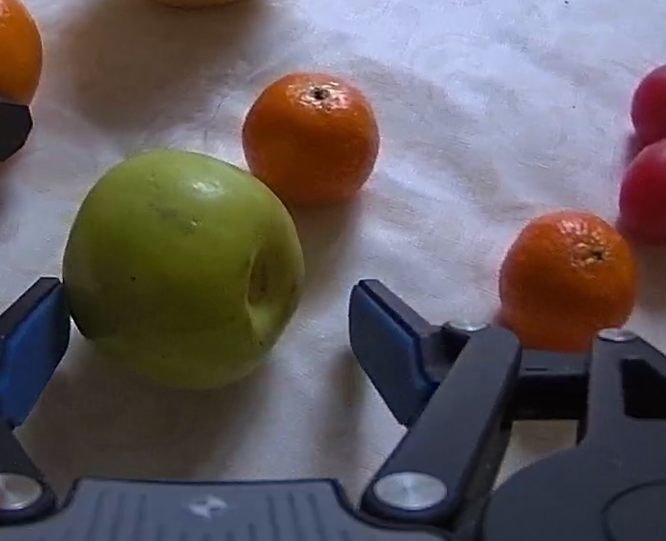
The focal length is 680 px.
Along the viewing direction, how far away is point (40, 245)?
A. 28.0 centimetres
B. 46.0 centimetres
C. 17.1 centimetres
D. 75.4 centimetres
C. 17.1 centimetres
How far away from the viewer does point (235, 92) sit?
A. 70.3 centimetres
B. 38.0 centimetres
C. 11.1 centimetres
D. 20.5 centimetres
D. 20.5 centimetres
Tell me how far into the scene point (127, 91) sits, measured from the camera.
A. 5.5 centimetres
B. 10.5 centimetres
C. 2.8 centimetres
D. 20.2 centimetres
D. 20.2 centimetres
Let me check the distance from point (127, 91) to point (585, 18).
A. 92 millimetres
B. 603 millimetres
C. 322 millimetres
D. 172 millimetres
D. 172 millimetres
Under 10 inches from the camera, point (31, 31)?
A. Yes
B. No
A. Yes
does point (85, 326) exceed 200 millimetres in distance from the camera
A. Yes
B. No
B. No
